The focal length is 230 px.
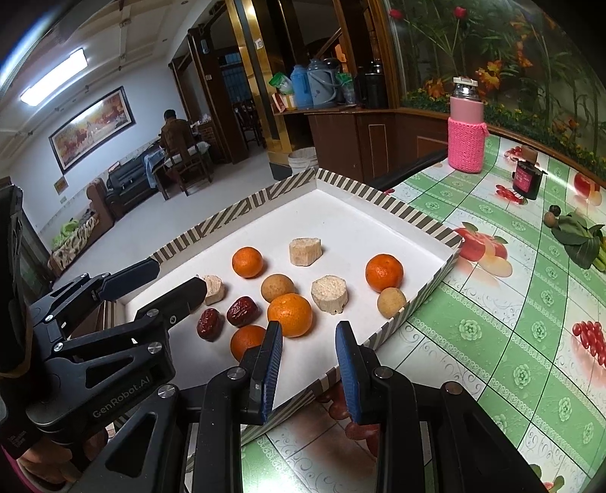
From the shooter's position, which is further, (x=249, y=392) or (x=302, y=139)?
(x=302, y=139)

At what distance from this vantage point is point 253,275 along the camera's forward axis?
0.225 metres

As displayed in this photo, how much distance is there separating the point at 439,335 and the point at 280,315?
128mm

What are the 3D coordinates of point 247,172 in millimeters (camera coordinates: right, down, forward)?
(-739, -1255, 2771)

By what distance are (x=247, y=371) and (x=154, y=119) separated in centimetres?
515.6

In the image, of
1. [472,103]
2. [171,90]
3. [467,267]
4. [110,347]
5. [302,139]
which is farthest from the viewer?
[171,90]

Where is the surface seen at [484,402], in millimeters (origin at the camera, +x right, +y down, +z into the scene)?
(130, 96, 111)

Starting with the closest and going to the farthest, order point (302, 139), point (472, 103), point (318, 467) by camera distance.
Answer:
point (318, 467) < point (472, 103) < point (302, 139)

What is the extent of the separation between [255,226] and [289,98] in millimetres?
1685

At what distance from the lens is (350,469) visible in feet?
0.354

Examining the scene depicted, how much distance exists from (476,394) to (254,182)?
2.663 meters

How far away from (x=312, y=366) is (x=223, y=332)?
8.5 cm

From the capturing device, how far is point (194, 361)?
17.6 centimetres

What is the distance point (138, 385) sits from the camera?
7.0cm

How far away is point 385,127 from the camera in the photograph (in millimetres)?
1144

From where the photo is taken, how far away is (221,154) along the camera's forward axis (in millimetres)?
3291

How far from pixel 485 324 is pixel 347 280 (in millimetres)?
136

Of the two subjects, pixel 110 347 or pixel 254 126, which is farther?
pixel 254 126

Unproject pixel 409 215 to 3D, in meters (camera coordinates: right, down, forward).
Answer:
(0.108, -0.056, 0.219)

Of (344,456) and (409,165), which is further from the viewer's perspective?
(409,165)

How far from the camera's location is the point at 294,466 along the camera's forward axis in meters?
0.116

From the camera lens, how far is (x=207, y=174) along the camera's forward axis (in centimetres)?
286.4

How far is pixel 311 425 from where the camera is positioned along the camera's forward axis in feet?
0.445
